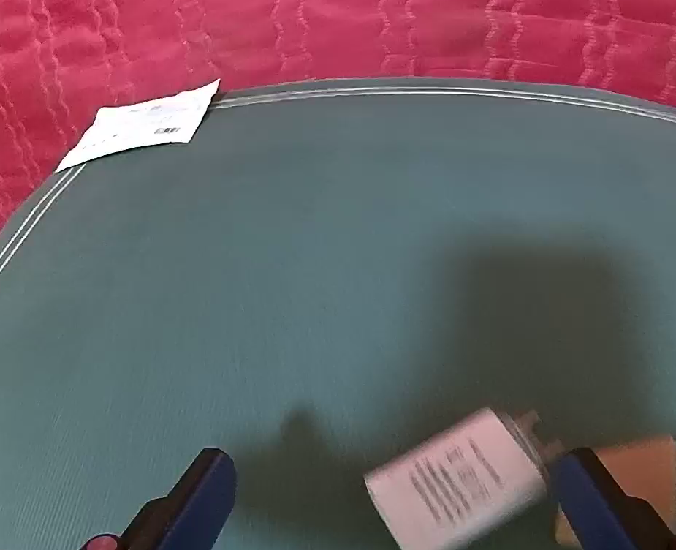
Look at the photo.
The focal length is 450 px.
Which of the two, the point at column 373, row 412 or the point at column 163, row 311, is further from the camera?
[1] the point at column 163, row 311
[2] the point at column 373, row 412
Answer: 1
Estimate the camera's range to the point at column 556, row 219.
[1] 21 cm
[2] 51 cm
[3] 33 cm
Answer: 1
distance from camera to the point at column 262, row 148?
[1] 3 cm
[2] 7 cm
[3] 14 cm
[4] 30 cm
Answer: 4
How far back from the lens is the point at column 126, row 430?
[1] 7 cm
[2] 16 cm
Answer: 2
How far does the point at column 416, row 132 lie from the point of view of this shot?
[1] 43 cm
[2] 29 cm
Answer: 2
